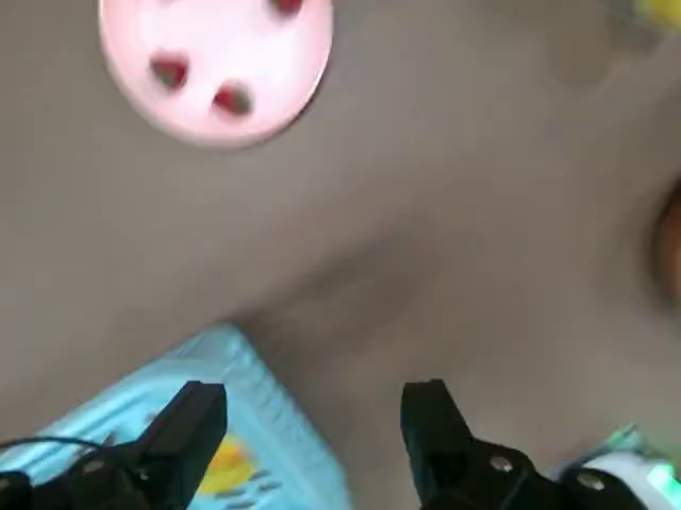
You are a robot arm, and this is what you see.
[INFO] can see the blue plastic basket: True.
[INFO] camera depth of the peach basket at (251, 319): Not visible.
